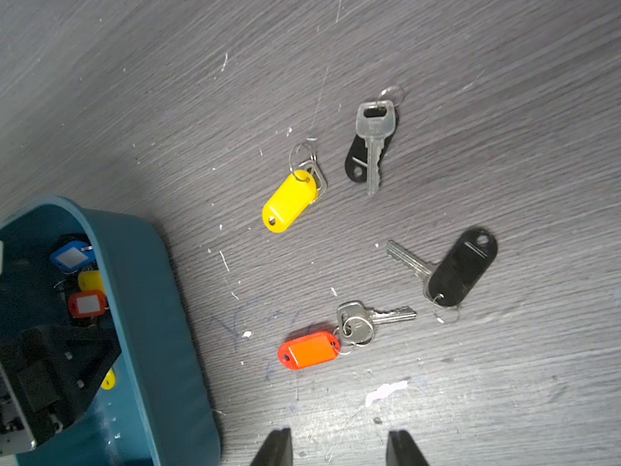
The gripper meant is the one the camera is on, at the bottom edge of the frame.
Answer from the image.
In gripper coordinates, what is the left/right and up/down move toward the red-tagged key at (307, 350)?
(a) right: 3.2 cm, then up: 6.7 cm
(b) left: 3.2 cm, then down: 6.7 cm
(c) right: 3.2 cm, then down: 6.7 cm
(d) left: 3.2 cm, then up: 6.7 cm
b
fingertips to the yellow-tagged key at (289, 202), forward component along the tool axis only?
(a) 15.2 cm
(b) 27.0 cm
a
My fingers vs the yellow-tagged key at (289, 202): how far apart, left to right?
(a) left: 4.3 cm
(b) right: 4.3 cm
a
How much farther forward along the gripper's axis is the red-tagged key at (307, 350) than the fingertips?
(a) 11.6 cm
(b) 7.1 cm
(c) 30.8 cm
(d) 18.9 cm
a
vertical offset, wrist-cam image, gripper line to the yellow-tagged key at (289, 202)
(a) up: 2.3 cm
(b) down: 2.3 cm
a
